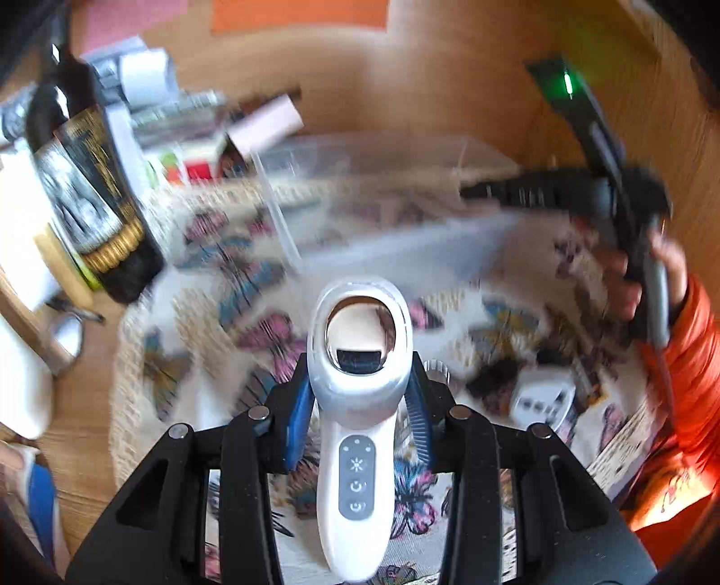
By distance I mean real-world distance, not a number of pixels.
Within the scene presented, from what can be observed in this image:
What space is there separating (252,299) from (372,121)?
0.954ft

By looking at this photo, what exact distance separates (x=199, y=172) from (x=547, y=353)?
12.55 inches

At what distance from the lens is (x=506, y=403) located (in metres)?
0.155

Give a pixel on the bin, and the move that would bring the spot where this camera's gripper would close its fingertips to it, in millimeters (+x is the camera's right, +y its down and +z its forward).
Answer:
[360,252], offset (0, -53, 0)

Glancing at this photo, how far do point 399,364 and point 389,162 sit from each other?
0.837 feet

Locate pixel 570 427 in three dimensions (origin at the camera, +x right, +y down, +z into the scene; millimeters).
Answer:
(154, 99, 140)

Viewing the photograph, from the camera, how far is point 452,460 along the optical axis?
6.4 centimetres

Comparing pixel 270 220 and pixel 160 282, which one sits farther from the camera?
pixel 270 220

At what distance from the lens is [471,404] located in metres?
0.154

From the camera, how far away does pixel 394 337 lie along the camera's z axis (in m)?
0.103

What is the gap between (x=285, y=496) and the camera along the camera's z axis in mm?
111

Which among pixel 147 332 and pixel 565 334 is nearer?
pixel 147 332

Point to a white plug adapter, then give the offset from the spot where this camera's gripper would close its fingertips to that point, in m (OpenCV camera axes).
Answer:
(542,401), offset (0.106, 0.029, -0.005)

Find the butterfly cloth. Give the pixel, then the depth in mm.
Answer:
(212,324), 173 mm

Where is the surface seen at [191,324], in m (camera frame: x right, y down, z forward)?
(-0.121, 0.024, 0.171)

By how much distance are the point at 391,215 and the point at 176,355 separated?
23.3cm

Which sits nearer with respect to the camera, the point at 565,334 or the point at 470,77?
the point at 565,334

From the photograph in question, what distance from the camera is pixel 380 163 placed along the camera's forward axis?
0.283 metres

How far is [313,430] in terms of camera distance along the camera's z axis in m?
0.138

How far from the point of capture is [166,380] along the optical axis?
5.58 inches
